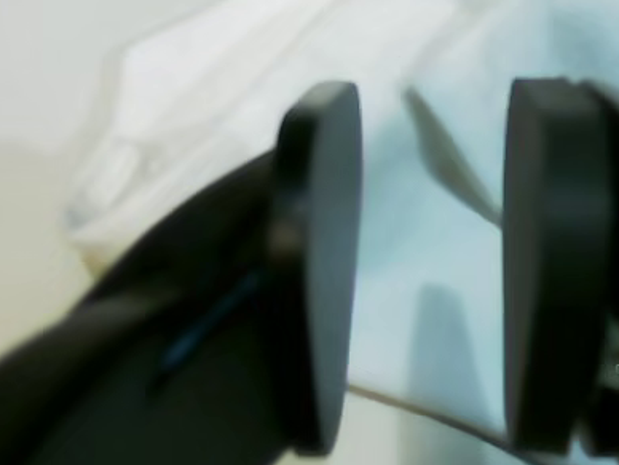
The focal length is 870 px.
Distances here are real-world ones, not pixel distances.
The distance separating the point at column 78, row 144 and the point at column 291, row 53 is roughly 5 cm.
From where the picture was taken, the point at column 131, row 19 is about 21 cm away.
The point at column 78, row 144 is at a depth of 20 cm.
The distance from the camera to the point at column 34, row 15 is 20 cm.
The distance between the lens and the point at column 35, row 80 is 20 cm.
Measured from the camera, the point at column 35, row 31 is 20 cm away.
